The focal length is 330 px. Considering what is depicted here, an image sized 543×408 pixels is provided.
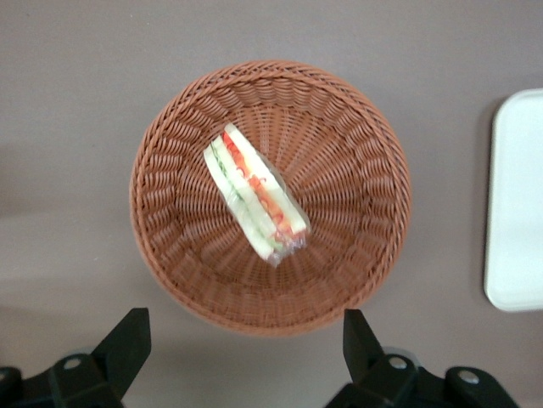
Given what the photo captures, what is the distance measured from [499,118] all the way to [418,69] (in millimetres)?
108

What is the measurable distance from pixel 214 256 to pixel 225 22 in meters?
0.263

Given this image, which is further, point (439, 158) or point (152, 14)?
point (439, 158)

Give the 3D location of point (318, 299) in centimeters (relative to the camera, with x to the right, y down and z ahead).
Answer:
(5.3, 10.7, 38.7)

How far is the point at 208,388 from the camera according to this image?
449mm

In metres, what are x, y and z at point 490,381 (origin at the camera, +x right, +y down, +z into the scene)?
(0.062, 0.050, 0.094)

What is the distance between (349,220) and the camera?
15.30 inches

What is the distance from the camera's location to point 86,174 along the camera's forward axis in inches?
15.29

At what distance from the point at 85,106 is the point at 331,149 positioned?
28.3 cm

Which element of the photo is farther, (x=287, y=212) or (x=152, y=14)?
(x=152, y=14)

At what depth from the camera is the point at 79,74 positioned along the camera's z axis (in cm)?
36.5

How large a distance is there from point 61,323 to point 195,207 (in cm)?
24.5

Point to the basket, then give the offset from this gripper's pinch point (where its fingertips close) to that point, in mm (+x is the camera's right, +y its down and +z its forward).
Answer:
(170, 246), offset (-106, -9, 212)

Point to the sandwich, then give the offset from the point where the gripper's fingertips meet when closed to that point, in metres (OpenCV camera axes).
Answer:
(254, 194), offset (-0.005, -0.065, 0.131)

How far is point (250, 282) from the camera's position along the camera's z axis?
0.405 metres

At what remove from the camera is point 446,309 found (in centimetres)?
42.5

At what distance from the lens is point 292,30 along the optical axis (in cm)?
35.7

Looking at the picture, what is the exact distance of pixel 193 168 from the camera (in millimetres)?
374

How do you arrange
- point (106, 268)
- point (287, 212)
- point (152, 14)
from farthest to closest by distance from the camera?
point (106, 268) → point (152, 14) → point (287, 212)

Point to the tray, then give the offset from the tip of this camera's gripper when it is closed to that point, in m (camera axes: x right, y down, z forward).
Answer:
[515, 204], offset (0.305, -0.057, 0.232)
